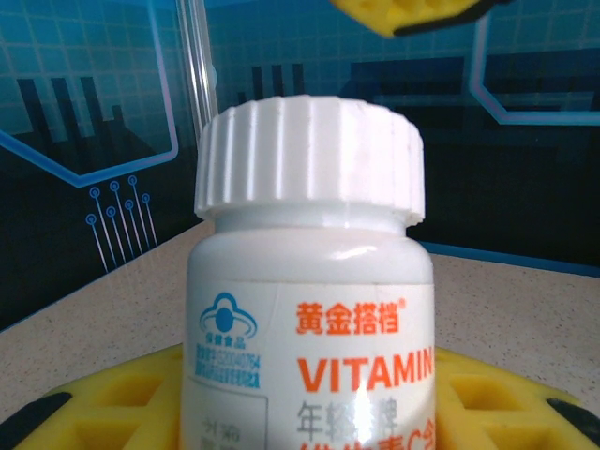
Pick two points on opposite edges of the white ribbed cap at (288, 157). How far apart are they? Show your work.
Real span ≈ 3.6 cm
Opposite edges: (199, 154), (422, 163)
Apparent span = √((422 − 199)² + (163 − 154)²) = 223 px
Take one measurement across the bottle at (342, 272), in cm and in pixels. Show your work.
Real span ≈ 3.7 cm
Opposite edges: (188, 272), (431, 272)
Apparent span = 431 − 188 = 243 px
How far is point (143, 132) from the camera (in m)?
0.648
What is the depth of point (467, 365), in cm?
6.7
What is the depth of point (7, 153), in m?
0.468
